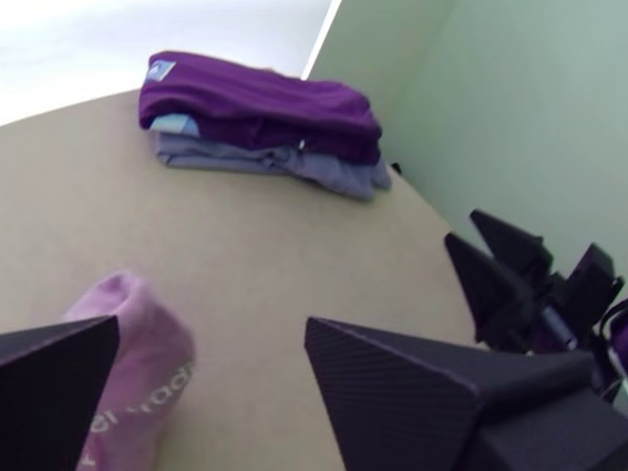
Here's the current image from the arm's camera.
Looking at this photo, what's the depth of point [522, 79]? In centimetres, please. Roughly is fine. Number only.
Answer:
133
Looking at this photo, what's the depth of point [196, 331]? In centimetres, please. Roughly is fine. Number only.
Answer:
31
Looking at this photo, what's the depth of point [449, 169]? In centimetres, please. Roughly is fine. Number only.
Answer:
172
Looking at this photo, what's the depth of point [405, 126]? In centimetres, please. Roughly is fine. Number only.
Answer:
180
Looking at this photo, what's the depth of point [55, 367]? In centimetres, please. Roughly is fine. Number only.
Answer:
6
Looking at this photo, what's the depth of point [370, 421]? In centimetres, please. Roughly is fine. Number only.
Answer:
8
